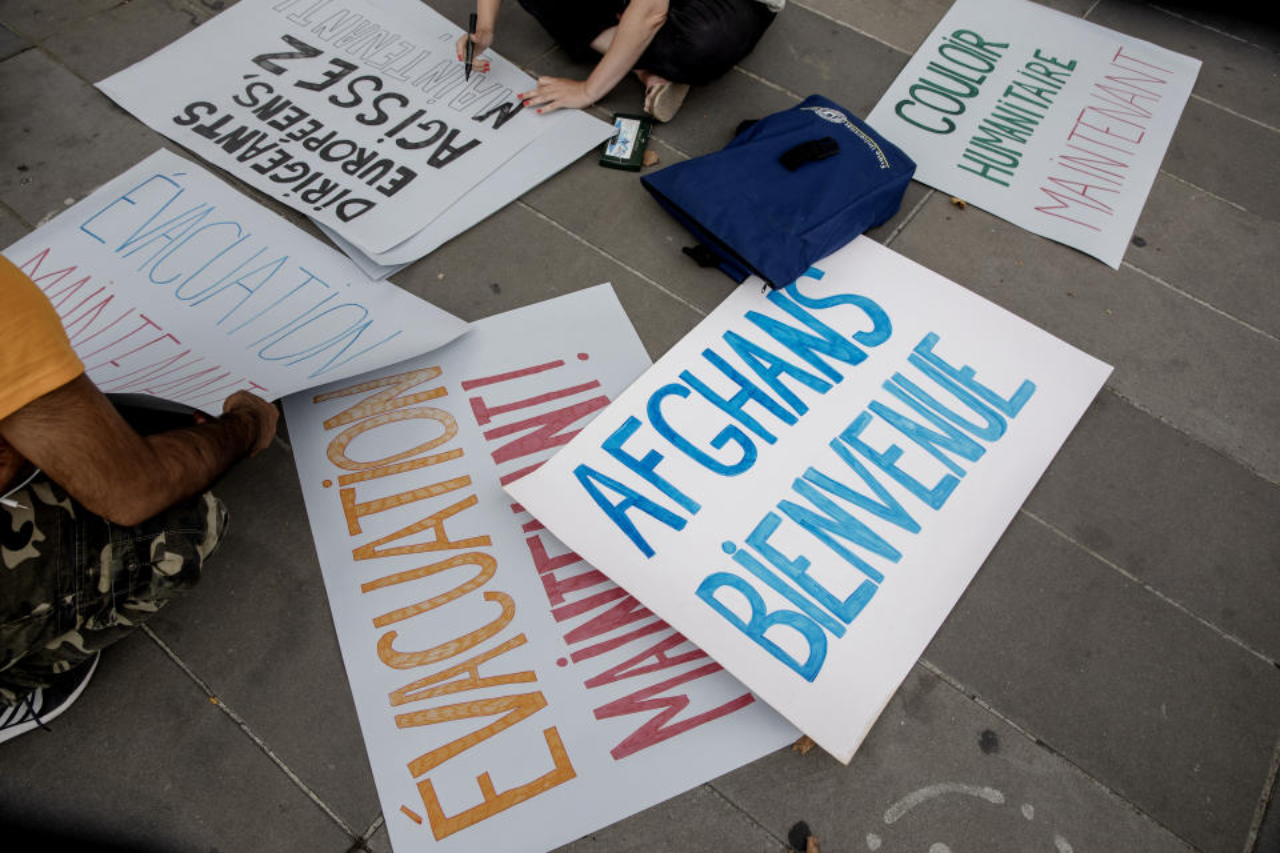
- Work out how far the protest sign located at (816,477) is from the camera's viewpoint. Give it in meters. Use a full sentence.
- The camera sees the protest sign located at (816,477) at a depth of 1.24 metres.
- Tell me how far it is between the blue backpack located at (784,191) and the protest sign located at (816,477). Give it in meters. Use a full sentence.
- Going straight from the blue backpack located at (784,191) to the protest sign located at (816,477) covers 0.45 metres.
- Has the spot at pixel (907,637) got more than 2 metres of space between it and the camera? (yes/no)
- no
- Which of these is closer to the viewer: the spot at pixel (535,203) or the spot at pixel (791,671)? Use a full sentence.
- Of the spot at pixel (535,203) and the spot at pixel (791,671), nearest the camera position is the spot at pixel (791,671).
- Depth of the blue backpack located at (784,191) from the viewer, in meters? Use a full sentence.
- In this image, the depth of the blue backpack located at (784,191) is roughly 1.39 metres.
- How much distance separates the camera from the spot at pixel (1278,373), in meters? Use a full sentence.
- Looking through the camera, the spot at pixel (1278,373) is about 1.40 metres away.
- Let me check the distance from the spot at pixel (791,671) to the spot at pixel (535,203). Give it in meters. Use a full sentence.
- The segment joining the spot at pixel (791,671) and the spot at pixel (535,203) has a length of 0.86 metres.
- Calculate the distance from the spot at pixel (1278,373) to the spot at pixel (907,637). Give it in meters. Use a full sentence.
- A straight line from the spot at pixel (1278,373) to the spot at pixel (907,637) would be 0.78 metres long.
